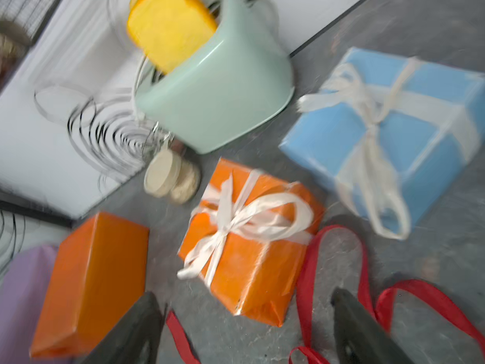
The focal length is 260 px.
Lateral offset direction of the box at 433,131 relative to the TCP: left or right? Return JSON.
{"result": "right"}
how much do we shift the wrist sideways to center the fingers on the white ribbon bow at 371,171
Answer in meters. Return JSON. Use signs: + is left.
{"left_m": -0.102}
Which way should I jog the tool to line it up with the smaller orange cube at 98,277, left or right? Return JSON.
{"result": "left"}
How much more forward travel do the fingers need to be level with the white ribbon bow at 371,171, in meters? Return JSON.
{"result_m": 0.124}
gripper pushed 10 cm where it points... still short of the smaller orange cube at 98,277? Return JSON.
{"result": true}
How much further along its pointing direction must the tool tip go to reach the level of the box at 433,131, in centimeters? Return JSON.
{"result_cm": 13.1}
